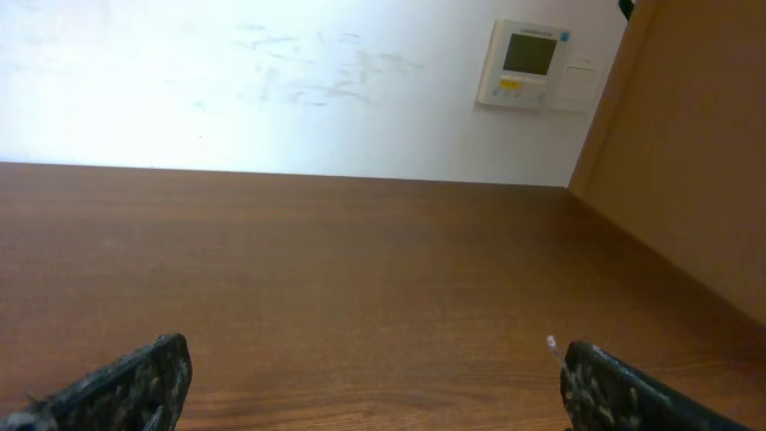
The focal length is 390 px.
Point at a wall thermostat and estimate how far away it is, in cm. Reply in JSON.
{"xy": [527, 62], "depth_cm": 61.7}
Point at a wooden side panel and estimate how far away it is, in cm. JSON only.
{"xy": [694, 157], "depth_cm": 54.4}
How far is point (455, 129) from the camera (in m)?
0.648
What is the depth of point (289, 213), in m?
0.511
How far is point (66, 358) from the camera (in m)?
0.278
